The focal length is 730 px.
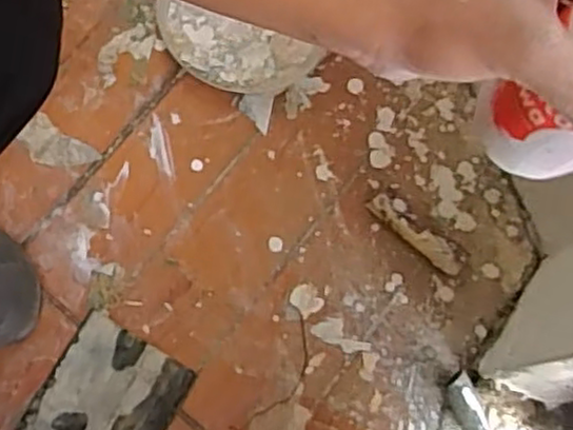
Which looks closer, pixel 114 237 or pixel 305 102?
pixel 114 237

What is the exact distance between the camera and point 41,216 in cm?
66.7

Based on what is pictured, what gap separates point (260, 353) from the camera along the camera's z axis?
673mm

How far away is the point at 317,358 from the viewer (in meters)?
0.683

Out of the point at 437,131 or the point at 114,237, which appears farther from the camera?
the point at 437,131

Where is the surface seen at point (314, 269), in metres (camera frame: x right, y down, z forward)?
(0.024, 0.051, 0.703)

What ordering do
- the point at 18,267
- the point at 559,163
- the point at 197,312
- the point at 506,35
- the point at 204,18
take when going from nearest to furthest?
the point at 506,35 → the point at 559,163 → the point at 18,267 → the point at 197,312 → the point at 204,18

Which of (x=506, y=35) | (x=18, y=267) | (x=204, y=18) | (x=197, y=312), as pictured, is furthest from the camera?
(x=204, y=18)

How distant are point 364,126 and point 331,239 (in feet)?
0.406

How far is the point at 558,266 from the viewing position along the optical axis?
0.691m

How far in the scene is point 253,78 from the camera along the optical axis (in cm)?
73.4

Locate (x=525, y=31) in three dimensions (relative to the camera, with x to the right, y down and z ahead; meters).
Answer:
(0.087, -0.069, 0.286)

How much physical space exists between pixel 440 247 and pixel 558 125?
385mm

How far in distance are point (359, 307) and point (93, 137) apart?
303mm

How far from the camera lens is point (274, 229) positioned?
0.708 meters

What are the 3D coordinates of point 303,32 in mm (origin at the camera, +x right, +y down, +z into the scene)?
(7, -80, 321)

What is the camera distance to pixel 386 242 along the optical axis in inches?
28.49

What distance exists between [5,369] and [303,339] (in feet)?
0.894

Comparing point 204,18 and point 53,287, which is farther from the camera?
point 204,18

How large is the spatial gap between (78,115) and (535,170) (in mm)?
468

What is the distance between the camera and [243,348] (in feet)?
2.203

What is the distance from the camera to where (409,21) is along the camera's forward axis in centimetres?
30.0

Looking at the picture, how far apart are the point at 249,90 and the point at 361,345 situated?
0.269 meters
